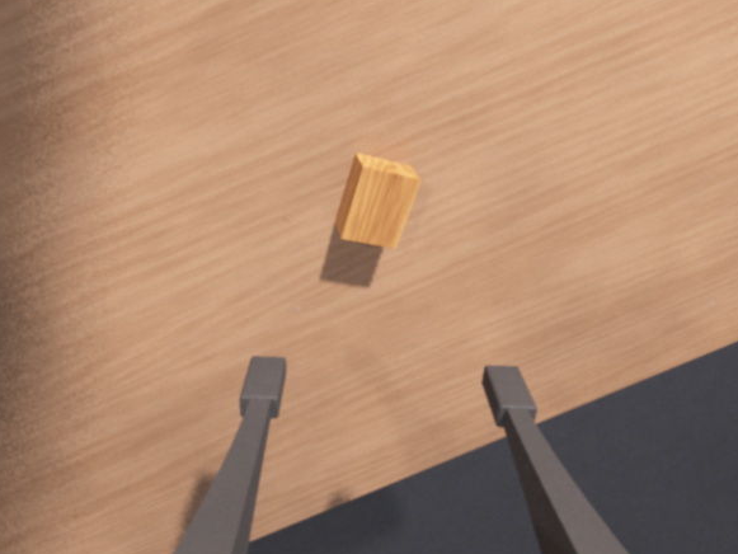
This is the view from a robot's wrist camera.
(1) Could you estimate how far the block at 376,201 is from the camera?
Options: 30 cm | 20 cm
Solution: 20 cm
(2) What's the camera depth reading for the spot at 19,463?
Options: 25 cm | 63 cm | 40 cm
Solution: 25 cm
(3) What's the distance to the spot at 346,362 from the camera position?
Options: 10 cm | 16 cm | 26 cm
Solution: 26 cm
(4) Which is closest to the camera between the spot at 52,52 and the spot at 676,529?
Options: the spot at 52,52 | the spot at 676,529
Solution: the spot at 52,52
(5) Is the spot at 45,89 nearer the camera than the spot at 684,145, or is it the reverse?
Options: the spot at 45,89 | the spot at 684,145
Solution: the spot at 45,89
(6) How far apart, point to point, are the block at 376,201 and the spot at 45,89?
Options: 12 cm | 5 cm
Solution: 12 cm
(7) What's the depth to the spot at 208,118?
Options: 13 cm | 8 cm | 19 cm | 28 cm
Solution: 19 cm
(8) How far is it from the spot at 684,145 over to the spot at 208,118?
Options: 86 cm | 41 cm | 181 cm | 20 cm
Solution: 20 cm
